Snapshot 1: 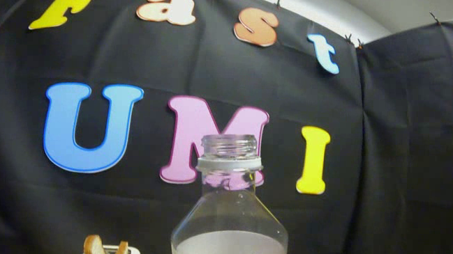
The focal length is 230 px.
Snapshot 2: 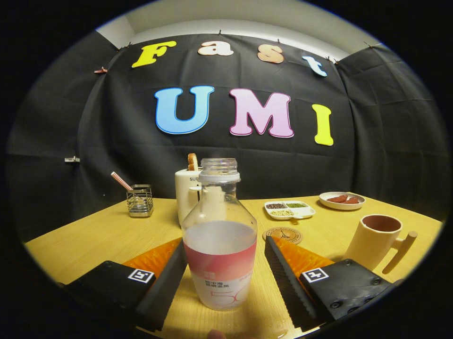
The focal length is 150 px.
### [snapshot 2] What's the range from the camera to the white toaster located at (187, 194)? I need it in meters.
approximately 0.343m

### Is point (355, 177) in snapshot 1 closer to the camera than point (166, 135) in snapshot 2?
no

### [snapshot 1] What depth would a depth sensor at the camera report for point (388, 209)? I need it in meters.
approximately 0.793m

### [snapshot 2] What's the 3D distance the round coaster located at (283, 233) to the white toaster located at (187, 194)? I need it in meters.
approximately 0.246m

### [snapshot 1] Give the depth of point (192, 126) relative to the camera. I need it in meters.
approximately 0.677m

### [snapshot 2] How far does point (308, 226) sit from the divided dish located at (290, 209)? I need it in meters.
approximately 0.114m

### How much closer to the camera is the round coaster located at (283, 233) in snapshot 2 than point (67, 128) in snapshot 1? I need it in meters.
0.231m

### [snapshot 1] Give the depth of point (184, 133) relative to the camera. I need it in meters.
approximately 0.662m

